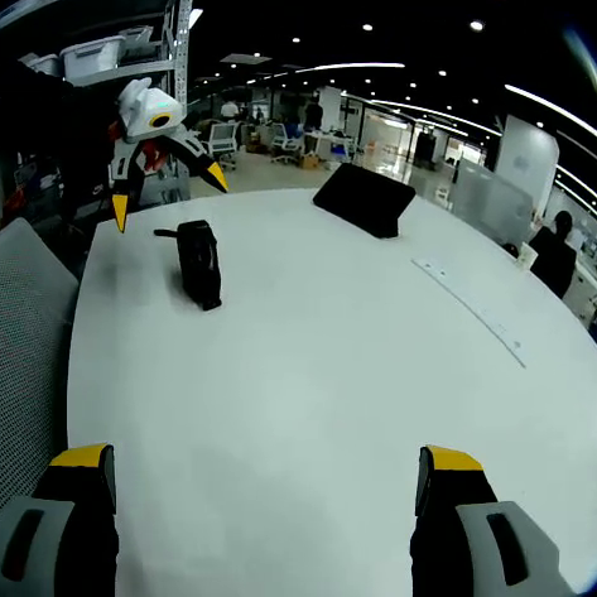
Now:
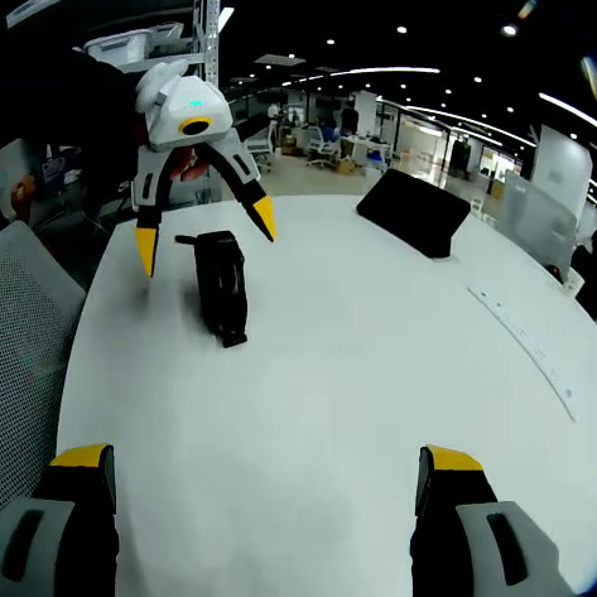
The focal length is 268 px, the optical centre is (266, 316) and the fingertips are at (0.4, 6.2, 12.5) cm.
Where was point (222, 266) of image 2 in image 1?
[201, 245]
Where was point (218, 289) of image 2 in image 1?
[197, 263]
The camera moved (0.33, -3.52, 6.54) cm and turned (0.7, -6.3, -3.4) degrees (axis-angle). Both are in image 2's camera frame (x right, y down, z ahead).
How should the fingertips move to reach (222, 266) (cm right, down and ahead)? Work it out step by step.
In image 1: (201, 245)
Lens distortion: too large to triangulate
Depth: about 25.1 cm
Right of the camera = (x - centre x) * depth / focal length = (222 - 266) * 25.1 / 268 = -4.1 cm
Down from the camera = (y - centre y) * depth / focal length = (266 - 316) * 25.1 / 268 = -4.7 cm
From the fingertips = (right, down, depth) - fingertips = (-4.1, -4.7, 25.1) - (0.4, 6.2, 12.5) = (-4.5, -10.9, 12.6) cm
Is that point where the fingertips would close? no
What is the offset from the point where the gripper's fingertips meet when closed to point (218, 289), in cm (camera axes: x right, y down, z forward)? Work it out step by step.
In image 1: (197, 263)
Lens distortion: too large to triangulate
Depth: about 25.5 cm
Right of the camera = (x - centre x) * depth / focal length = (218 - 266) * 25.5 / 268 = -4.6 cm
Down from the camera = (y - centre y) * depth / focal length = (289 - 316) * 25.5 / 268 = -2.6 cm
From the fingertips = (right, down, depth) - fingertips = (-4.6, -2.6, 25.5) - (0.4, 6.2, 12.5) = (-5.0, -8.8, 13.0) cm
Is that point where the fingertips would close? no
